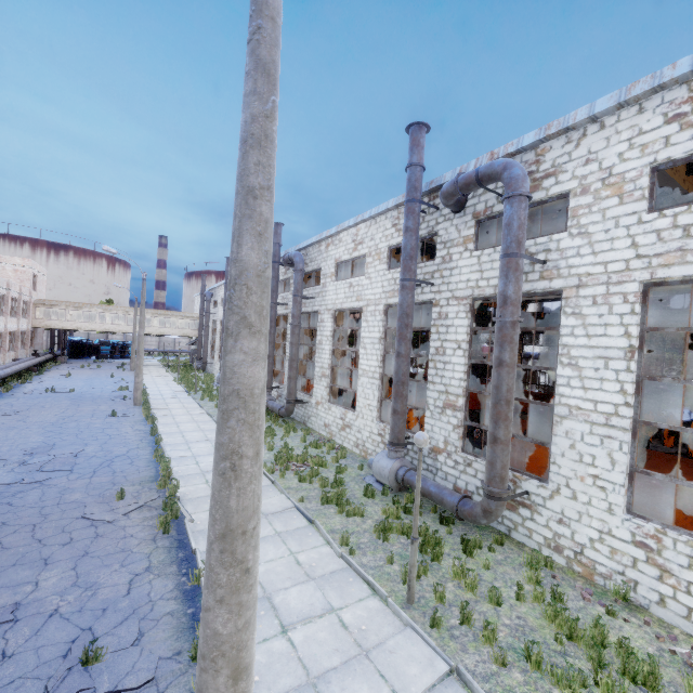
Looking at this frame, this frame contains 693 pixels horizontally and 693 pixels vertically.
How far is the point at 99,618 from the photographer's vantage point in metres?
6.14

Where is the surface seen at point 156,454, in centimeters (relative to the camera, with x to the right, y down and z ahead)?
(-768, 436, 1401)

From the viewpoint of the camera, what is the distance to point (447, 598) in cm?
724

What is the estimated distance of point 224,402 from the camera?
9.12ft

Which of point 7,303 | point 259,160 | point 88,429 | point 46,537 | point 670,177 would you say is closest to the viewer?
point 259,160

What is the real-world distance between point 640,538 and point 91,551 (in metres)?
12.2

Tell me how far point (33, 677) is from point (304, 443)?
12501 millimetres

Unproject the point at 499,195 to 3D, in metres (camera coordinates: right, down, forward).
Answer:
(4.64, -4.57, 10.49)

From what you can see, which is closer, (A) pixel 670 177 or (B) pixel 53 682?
(B) pixel 53 682

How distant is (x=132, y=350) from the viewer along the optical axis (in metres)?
41.9

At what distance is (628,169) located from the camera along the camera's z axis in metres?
7.88

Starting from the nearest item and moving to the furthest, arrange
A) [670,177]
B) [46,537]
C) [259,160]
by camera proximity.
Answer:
1. [259,160]
2. [46,537]
3. [670,177]

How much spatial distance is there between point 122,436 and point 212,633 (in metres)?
16.8

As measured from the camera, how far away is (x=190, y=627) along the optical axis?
6.11 m

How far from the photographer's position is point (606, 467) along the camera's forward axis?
7961 mm

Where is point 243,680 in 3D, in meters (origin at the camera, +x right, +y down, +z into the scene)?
(-0.86, 2.76, 2.87)

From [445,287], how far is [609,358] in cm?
550

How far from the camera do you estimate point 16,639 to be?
18.6 feet

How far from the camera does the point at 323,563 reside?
810 cm

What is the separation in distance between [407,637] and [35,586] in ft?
23.8

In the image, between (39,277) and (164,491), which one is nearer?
(164,491)

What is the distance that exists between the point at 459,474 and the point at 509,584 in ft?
12.3
